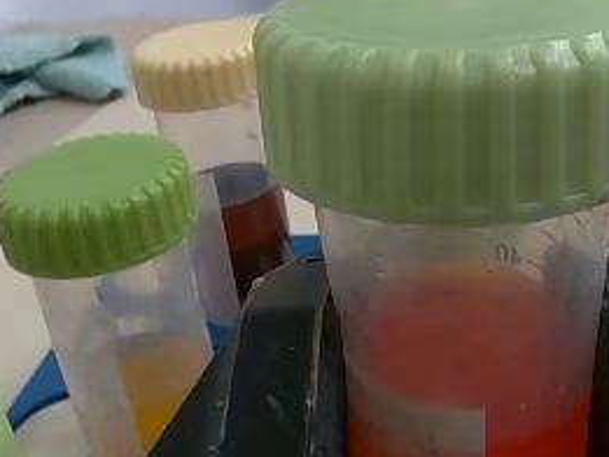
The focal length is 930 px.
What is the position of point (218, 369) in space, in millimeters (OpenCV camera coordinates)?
(-7, 11, 77)

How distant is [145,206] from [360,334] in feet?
0.272

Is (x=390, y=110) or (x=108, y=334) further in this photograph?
(x=108, y=334)

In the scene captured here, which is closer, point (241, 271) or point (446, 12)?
point (446, 12)

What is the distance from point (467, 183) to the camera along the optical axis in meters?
0.063

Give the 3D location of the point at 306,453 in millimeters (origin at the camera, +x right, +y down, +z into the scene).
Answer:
(0, 16, 67)

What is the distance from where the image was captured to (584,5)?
7.0cm

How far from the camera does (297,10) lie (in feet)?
0.245

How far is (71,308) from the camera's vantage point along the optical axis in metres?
0.158

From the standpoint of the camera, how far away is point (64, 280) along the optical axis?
0.505ft

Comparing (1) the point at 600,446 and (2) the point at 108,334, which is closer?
(1) the point at 600,446

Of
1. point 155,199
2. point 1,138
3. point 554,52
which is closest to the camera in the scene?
point 554,52

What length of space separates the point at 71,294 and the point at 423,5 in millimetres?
100

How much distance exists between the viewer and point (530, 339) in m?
0.073

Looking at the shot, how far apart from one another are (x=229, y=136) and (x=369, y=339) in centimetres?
15.0

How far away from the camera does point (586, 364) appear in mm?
78

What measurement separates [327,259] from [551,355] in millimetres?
20

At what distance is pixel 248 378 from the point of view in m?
0.074

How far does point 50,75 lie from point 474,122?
570 mm

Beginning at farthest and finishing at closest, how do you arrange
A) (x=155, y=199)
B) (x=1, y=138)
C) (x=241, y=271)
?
1. (x=1, y=138)
2. (x=241, y=271)
3. (x=155, y=199)

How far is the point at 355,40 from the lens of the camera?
6.6cm

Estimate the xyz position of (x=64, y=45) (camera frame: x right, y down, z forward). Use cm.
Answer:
(-15.7, -12.1, 62.2)
